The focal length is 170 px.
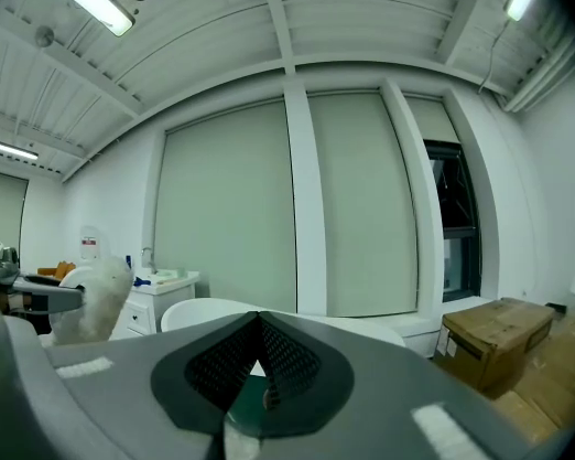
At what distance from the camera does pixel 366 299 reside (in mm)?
1205

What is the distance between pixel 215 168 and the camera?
1.439 metres

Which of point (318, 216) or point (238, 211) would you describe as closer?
point (318, 216)

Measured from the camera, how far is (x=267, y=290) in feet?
4.199

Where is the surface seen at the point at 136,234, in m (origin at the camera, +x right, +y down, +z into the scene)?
(-1.566, 0.041, 1.320)

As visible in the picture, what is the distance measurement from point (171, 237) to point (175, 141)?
3.747 feet

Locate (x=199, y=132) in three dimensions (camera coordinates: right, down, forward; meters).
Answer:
(-0.920, -1.073, 1.515)

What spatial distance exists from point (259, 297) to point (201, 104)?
2.005 meters

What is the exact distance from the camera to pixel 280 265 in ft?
4.234

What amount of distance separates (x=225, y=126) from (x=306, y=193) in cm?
114.3

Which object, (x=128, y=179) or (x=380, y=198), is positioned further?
(x=128, y=179)

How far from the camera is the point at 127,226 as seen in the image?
135.0 cm

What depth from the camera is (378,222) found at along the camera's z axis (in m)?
1.253

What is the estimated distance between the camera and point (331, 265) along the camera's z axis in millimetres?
1260

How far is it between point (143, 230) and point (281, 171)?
4.910 ft

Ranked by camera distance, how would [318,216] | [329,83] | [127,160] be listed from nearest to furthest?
1. [318,216]
2. [329,83]
3. [127,160]

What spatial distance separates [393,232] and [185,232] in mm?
1808

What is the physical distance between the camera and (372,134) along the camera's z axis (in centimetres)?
131.9

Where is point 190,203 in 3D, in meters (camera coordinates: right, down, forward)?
(-0.934, -0.263, 1.434)

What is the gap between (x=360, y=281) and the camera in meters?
1.224

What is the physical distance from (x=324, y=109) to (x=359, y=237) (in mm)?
1195

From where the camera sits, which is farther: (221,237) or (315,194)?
(221,237)

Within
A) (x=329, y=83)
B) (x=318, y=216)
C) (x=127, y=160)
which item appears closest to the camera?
(x=318, y=216)
